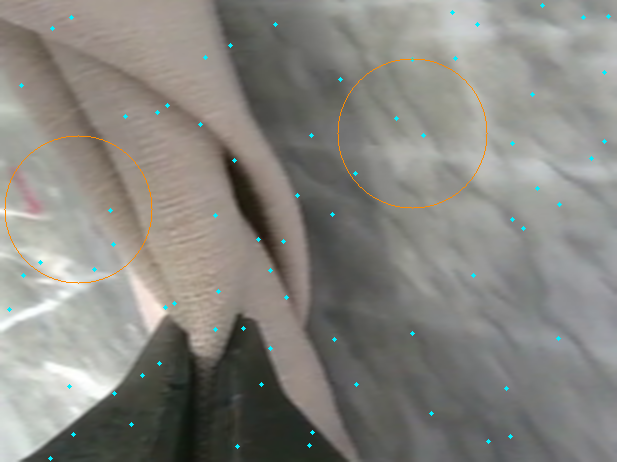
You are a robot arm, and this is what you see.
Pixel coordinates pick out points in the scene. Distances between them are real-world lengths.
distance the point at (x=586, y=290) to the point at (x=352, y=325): 2.0 in
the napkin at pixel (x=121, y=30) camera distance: 5.3 in
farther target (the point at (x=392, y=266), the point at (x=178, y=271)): the point at (x=392, y=266)
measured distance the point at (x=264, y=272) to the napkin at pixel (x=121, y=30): 2.0 in
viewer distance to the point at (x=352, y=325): 7.2 in
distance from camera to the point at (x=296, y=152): 6.9 in
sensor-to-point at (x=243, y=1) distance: 6.6 in
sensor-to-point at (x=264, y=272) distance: 6.1 in
